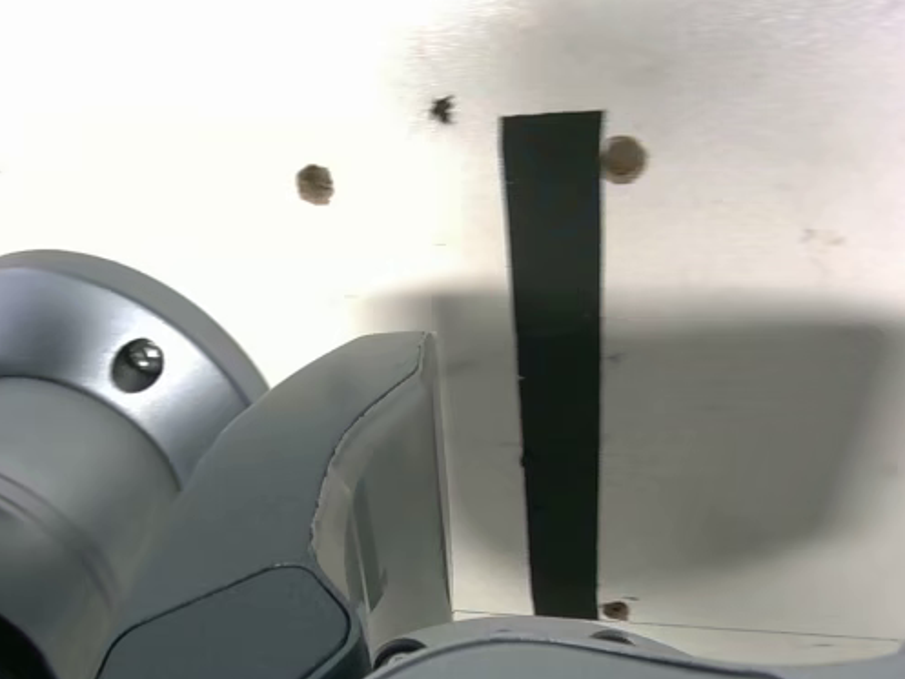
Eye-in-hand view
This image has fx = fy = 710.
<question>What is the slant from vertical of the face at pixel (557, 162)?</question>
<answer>89 deg</answer>
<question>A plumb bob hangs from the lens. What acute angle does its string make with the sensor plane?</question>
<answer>59 deg</answer>
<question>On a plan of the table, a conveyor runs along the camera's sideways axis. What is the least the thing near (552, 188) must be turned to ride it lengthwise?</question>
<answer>84 deg</answer>
